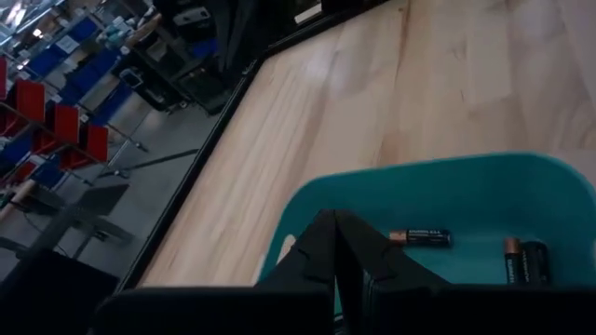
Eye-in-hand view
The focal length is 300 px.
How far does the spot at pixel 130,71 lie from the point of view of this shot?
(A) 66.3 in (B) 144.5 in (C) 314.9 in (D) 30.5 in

(B)

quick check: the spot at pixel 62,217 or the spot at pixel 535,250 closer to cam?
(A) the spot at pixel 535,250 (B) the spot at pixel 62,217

(A)

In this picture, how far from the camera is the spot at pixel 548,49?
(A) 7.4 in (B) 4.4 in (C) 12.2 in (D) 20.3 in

(C)

